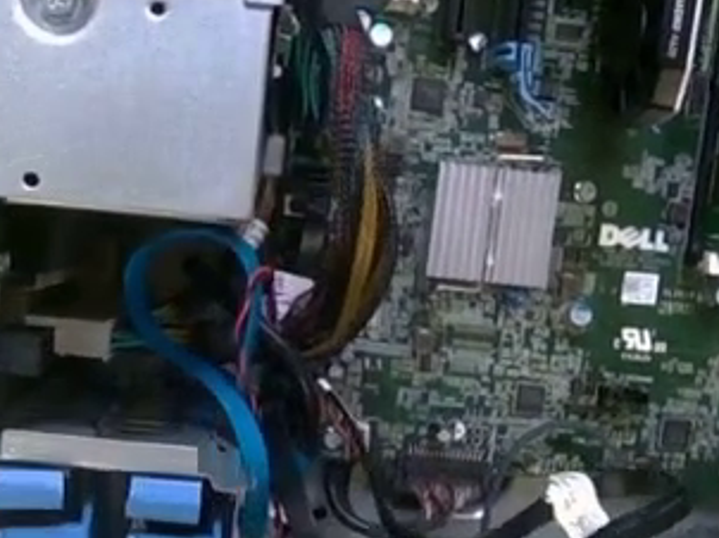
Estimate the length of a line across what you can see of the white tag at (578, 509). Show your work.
Actual size ≈ 1.7 cm
Edge pixels: (560, 473), (590, 533)
Apparent size = √((590 − 560)² + (533 − 473)²) = 67 px
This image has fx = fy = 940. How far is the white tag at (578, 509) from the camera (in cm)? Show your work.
Depth = focal length × actual size ÷ apparent size = 940 × 1.7 ÷ 67 = 23.9 cm
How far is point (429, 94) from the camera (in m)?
0.33
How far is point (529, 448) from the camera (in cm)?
35.4
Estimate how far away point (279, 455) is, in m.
0.26
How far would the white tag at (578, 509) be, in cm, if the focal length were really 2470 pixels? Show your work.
Depth = focal length × actual size ÷ apparent size = 2470 × 1.7 ÷ 67 = 62.7 cm
